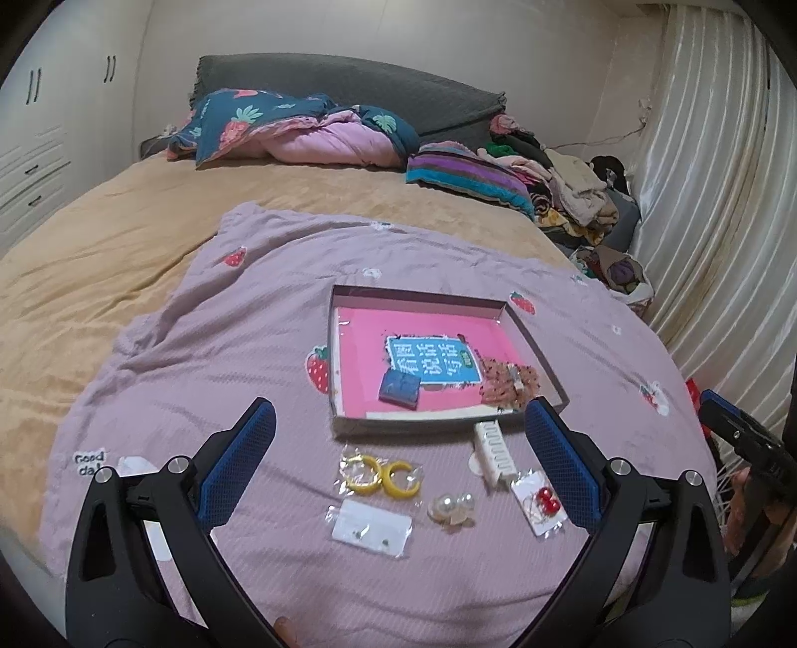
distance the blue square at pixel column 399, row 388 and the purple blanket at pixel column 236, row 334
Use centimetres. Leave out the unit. 21.9
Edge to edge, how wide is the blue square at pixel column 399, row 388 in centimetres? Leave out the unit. 4.4
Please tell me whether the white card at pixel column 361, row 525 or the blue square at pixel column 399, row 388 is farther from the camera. blue square
